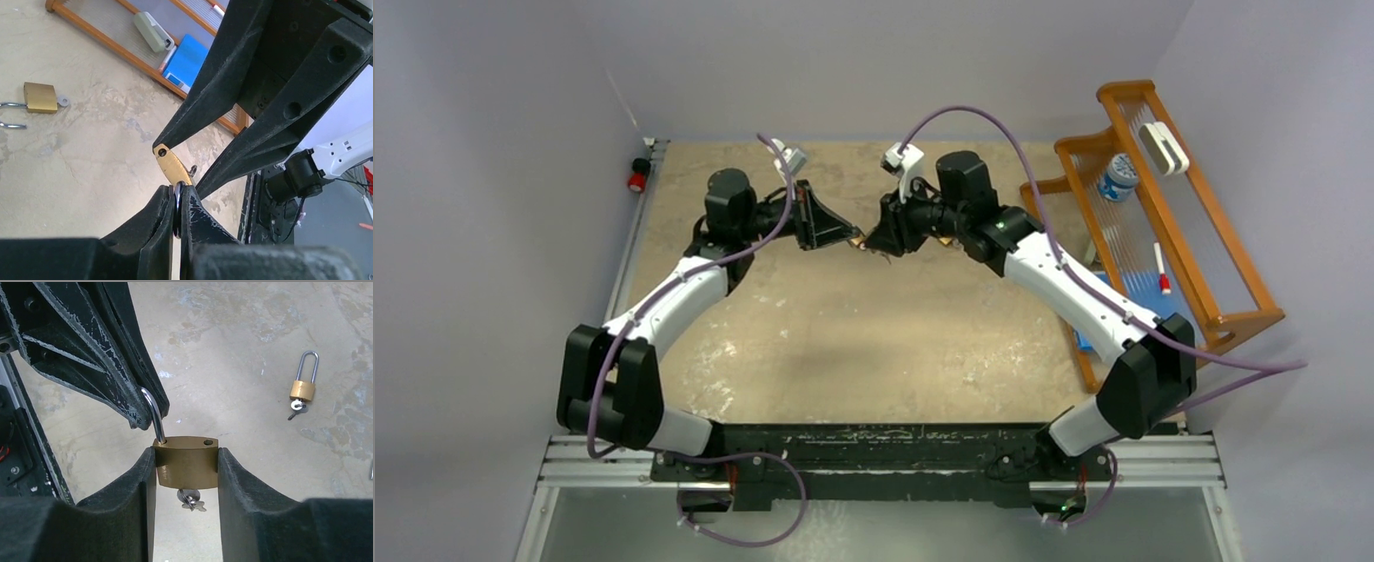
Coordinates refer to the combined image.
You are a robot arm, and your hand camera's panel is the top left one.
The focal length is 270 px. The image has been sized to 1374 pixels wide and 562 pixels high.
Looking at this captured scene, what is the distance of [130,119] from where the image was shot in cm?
50.4

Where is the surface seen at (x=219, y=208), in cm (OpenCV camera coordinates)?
(6.3, 13.2, 51.4)

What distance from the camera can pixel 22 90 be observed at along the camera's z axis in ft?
1.345

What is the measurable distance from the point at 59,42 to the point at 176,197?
0.486m

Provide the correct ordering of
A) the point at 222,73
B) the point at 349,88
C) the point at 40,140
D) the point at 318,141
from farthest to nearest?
the point at 318,141, the point at 349,88, the point at 40,140, the point at 222,73

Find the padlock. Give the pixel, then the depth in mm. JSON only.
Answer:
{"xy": [172, 167], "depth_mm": 168}

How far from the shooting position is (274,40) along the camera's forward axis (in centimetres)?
15.7

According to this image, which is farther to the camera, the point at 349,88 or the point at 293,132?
the point at 349,88

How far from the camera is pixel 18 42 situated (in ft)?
1.478

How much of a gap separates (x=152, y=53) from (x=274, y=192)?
0.420m

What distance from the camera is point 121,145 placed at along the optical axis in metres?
0.460

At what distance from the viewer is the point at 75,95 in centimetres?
46.0

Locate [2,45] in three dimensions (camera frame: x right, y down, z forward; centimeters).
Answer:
(-29.1, -14.9, 43.1)

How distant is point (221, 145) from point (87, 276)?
0.598 meters

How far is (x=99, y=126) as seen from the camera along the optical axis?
457mm

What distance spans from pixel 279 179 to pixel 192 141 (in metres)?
0.210

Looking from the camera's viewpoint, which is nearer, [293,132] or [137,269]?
[137,269]

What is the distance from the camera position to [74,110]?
444mm
